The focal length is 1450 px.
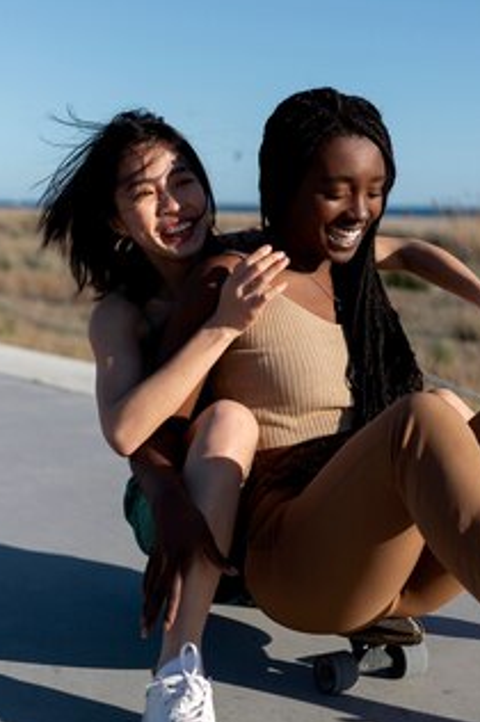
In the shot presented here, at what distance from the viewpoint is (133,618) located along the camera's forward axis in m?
3.40

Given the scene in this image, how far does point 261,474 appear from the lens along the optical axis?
9.04 feet

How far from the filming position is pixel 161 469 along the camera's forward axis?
2.65 m

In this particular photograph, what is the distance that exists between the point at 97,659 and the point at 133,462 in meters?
0.59

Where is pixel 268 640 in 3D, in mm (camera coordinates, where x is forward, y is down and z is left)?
(3198, 610, -64)

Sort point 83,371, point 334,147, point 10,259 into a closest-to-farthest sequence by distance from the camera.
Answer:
point 334,147 → point 83,371 → point 10,259

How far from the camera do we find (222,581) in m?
2.91

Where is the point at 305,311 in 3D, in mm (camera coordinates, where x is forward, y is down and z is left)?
(2825, -96, -127)

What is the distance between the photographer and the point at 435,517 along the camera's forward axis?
2263 millimetres

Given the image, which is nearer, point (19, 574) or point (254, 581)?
point (254, 581)

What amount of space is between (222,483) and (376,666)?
2.00 ft

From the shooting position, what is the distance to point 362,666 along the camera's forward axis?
296 cm

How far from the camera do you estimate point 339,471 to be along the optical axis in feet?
8.11

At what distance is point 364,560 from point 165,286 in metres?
0.80

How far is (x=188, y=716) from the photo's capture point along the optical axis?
2438mm

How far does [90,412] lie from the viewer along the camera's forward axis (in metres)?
6.14

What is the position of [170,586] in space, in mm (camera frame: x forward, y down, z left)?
(2556, 391, 120)

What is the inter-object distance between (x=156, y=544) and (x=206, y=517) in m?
0.10

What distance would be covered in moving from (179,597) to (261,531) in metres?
0.21

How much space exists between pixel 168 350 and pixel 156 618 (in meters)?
0.50

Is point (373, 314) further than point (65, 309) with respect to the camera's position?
No

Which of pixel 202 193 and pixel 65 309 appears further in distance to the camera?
pixel 65 309

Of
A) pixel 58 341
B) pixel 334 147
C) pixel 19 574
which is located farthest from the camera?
pixel 58 341
